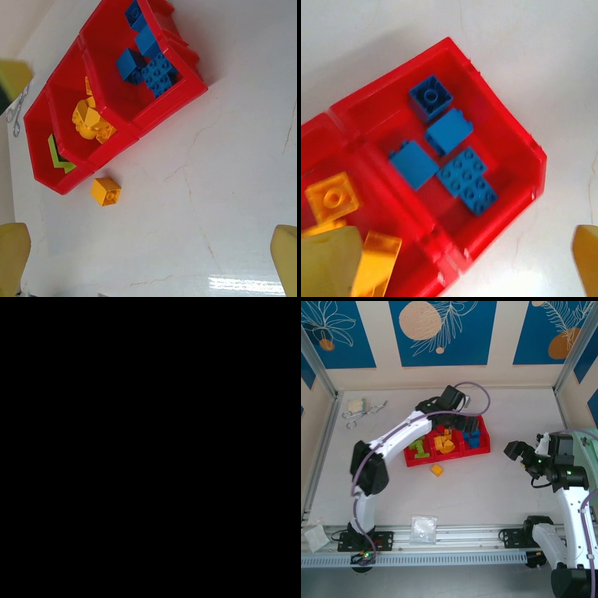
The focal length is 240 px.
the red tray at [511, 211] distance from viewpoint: 23.6 centimeters.
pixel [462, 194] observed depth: 25.1 centimeters.
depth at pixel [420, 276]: 22.7 centimeters.
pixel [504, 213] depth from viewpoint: 23.4 centimeters.
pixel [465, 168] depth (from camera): 25.5 centimeters.
